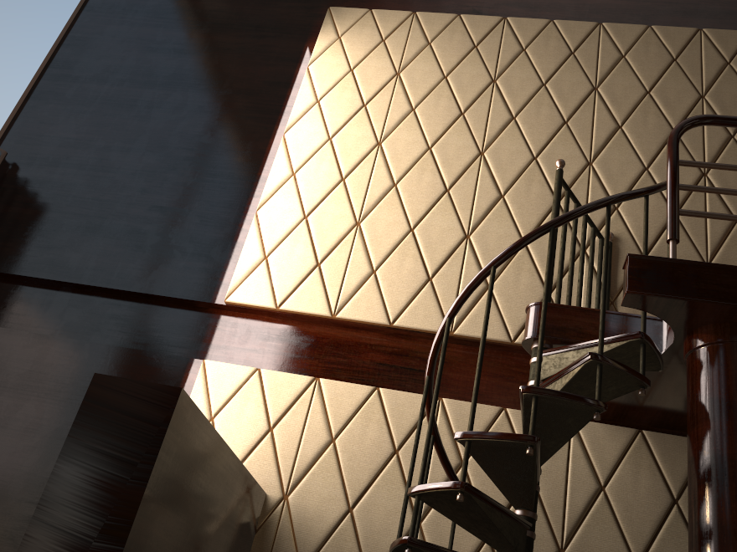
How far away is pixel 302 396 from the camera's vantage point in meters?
3.59

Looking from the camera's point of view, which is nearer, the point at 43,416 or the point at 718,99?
the point at 43,416

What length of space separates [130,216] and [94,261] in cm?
34

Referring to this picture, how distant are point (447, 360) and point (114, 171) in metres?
2.35

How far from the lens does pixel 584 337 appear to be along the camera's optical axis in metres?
2.92

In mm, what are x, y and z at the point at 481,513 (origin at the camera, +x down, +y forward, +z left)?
(776, 2443, -368)

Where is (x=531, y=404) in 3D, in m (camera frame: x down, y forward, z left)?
(0.43, 2.50, -0.55)

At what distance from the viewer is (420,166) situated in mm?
4255

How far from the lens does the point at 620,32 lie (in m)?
4.66

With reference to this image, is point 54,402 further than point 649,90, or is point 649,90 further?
point 649,90

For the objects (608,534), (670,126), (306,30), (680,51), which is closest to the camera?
(608,534)

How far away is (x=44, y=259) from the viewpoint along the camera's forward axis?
4209 mm

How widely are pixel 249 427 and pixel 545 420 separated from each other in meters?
1.54

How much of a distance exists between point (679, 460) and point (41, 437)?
2979mm

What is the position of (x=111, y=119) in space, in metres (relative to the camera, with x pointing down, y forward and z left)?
(-1.01, 4.75, 1.65)

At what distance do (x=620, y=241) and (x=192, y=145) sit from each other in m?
2.57

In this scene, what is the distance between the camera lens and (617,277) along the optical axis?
12.3 ft

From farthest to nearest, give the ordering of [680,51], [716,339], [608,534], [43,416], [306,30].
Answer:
[306,30] > [680,51] > [43,416] > [608,534] > [716,339]

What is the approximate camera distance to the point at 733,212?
3895 millimetres

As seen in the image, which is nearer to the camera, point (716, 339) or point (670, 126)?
point (716, 339)

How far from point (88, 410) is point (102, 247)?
6.85 ft

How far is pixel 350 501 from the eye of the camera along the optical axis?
3303 millimetres

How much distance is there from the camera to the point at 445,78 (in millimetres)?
4622
